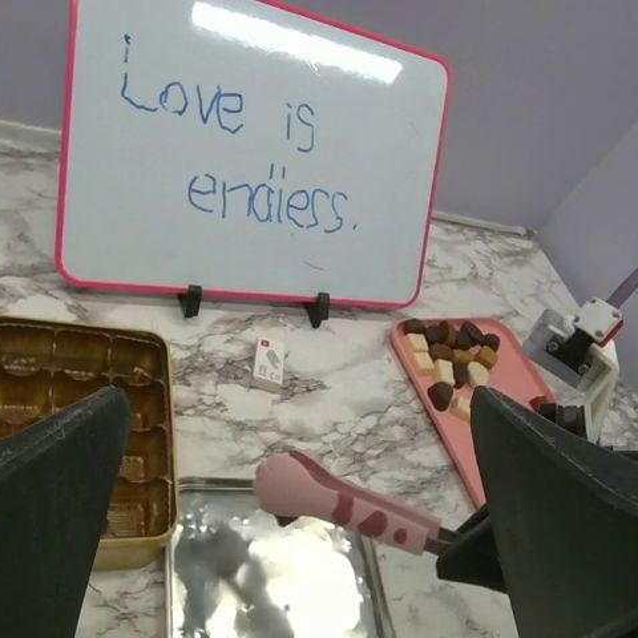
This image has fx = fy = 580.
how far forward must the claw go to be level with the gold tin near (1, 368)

Still 17.3 centimeters.

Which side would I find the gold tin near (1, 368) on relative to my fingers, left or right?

Left for the gold tin near (1, 368).

